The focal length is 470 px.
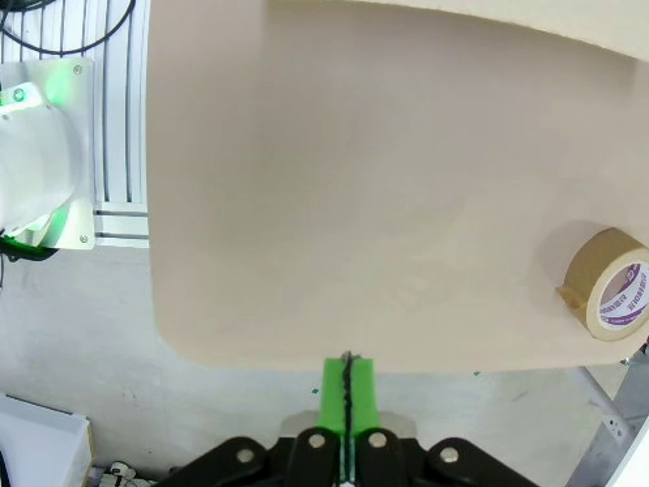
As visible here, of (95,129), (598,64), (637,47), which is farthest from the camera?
(95,129)

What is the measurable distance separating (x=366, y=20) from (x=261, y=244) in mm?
214

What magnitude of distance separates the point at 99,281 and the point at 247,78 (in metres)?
1.247

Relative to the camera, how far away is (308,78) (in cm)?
36.5

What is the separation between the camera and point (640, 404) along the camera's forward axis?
1795mm

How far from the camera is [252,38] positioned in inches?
13.72

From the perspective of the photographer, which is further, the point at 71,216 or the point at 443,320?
the point at 71,216

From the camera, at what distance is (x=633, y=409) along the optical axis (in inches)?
70.88

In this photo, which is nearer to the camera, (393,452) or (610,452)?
(393,452)

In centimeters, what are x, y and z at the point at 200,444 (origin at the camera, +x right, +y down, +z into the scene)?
(-48.8, 78.9, 167.4)

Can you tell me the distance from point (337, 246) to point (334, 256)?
0.011 meters

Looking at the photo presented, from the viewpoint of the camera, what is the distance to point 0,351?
1461 mm

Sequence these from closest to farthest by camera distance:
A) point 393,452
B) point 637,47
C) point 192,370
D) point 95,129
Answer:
point 393,452 → point 637,47 → point 95,129 → point 192,370

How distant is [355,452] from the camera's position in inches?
4.27

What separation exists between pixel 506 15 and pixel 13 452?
6.159 feet

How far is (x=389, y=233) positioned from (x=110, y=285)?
4.058 feet

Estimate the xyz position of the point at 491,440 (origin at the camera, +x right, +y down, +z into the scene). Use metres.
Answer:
(0.714, 0.835, 1.777)

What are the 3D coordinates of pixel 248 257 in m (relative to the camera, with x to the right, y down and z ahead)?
(-0.069, 0.013, 0.419)

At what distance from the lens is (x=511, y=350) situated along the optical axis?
0.482 meters

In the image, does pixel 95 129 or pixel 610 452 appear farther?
pixel 610 452

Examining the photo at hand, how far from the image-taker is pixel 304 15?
1.130ft

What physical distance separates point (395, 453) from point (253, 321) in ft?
1.147

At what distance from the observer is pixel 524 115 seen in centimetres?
38.6
